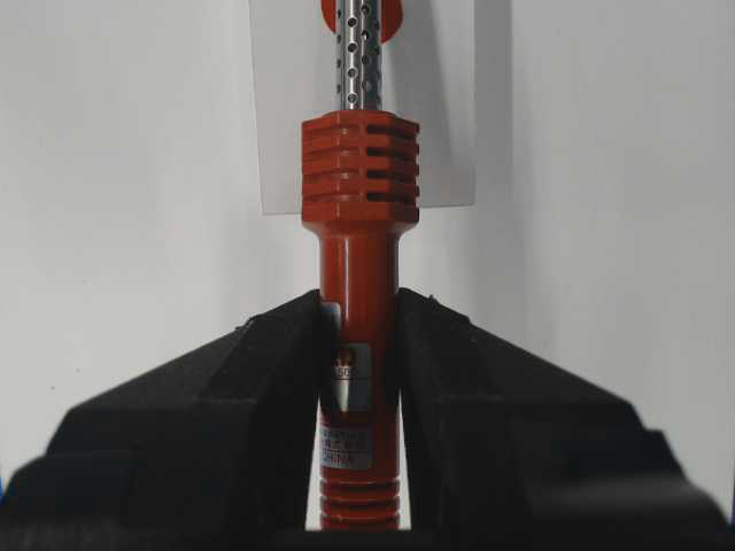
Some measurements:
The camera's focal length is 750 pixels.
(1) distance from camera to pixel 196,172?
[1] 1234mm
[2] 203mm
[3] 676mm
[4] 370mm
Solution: [2]
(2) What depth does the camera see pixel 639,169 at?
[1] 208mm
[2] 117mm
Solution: [1]
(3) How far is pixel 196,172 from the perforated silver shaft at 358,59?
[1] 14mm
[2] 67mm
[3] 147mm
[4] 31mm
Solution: [2]
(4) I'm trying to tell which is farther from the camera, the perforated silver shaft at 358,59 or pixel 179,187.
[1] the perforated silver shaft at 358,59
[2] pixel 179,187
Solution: [2]
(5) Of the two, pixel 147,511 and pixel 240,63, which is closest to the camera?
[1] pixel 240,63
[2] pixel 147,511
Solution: [2]
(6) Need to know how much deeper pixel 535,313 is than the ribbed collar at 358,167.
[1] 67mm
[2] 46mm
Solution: [1]
